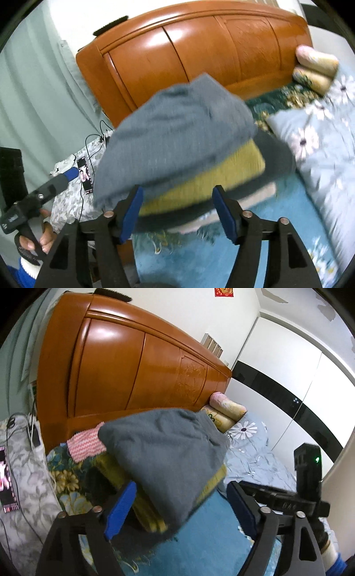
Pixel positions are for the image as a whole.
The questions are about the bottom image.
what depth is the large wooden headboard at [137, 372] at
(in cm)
Approximately 55.2 centimetres
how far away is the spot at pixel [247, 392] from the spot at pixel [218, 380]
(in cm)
Approximately 63.6 centimetres
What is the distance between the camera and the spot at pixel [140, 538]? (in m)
Approximately 0.187 metres
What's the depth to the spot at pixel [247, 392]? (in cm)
Approximately 157.2 centimetres
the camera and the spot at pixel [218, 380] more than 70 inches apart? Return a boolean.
False
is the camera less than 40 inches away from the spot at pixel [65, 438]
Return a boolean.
True
